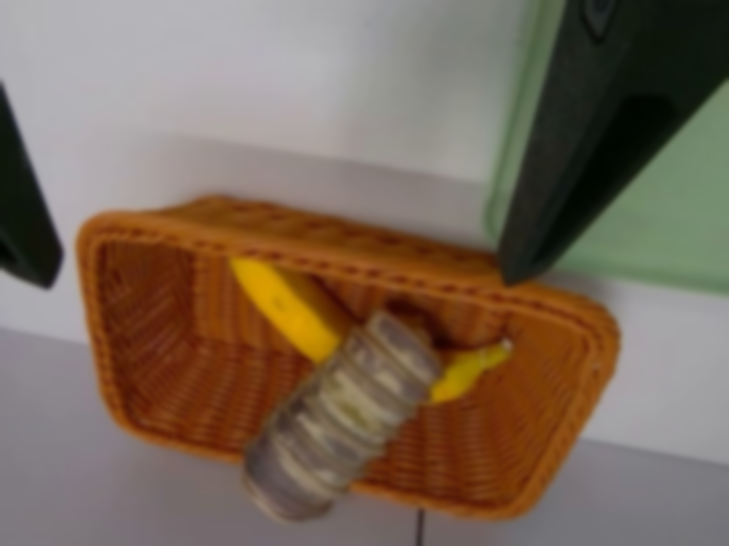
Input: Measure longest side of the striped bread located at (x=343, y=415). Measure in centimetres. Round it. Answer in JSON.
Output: {"answer_cm": 15}
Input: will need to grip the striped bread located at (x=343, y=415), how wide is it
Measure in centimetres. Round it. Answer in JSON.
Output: {"answer_cm": 6}
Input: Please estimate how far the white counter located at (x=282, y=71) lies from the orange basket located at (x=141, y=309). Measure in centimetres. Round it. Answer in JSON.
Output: {"answer_cm": 18}
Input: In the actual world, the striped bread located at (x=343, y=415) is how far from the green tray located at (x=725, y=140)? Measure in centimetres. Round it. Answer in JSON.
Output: {"answer_cm": 26}
